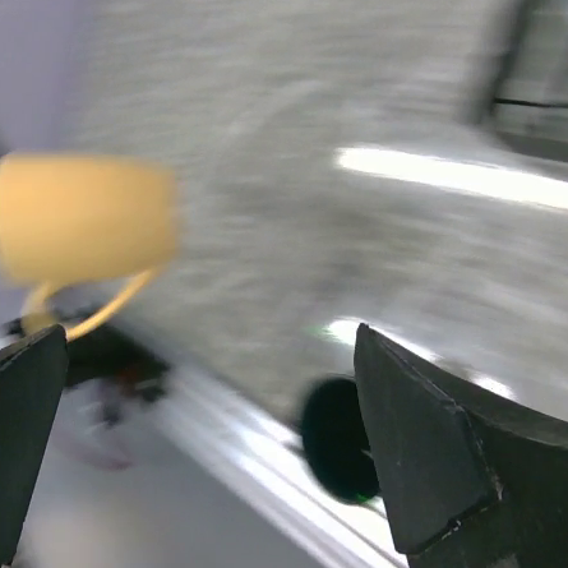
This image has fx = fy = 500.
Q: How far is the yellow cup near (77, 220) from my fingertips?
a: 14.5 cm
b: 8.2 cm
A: a
